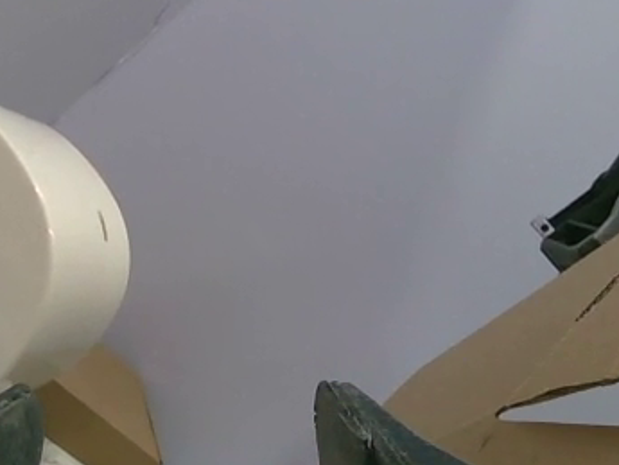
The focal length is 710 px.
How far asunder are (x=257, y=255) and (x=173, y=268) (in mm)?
120

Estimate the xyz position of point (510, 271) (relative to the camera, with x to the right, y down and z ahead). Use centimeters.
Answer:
(25.1, 5.2, 93.1)

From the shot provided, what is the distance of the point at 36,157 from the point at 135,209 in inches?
21.22

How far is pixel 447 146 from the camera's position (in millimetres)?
952

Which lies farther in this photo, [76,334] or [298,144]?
[298,144]

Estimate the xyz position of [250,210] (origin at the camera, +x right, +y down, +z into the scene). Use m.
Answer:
(-0.082, -0.028, 0.966)

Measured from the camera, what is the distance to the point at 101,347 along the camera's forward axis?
88.9cm

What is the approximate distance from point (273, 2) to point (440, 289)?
0.45 meters

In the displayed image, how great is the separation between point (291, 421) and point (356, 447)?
851mm

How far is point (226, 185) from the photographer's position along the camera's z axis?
97.2cm

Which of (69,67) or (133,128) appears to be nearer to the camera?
(69,67)

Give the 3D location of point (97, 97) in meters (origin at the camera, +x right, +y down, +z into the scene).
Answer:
(-0.303, -0.192, 0.999)

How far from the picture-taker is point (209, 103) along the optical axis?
0.99 m

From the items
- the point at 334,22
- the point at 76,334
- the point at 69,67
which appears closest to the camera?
the point at 76,334

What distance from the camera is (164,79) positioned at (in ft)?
3.26

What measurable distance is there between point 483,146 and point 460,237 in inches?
4.70

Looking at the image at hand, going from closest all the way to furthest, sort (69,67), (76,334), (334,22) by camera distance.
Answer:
(76,334) → (69,67) → (334,22)

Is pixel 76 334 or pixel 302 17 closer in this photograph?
pixel 76 334

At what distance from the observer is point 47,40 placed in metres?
0.84

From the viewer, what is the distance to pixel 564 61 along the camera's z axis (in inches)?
37.43

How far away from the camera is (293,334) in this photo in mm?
944

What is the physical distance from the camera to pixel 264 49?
987 millimetres

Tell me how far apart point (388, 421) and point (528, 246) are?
857mm
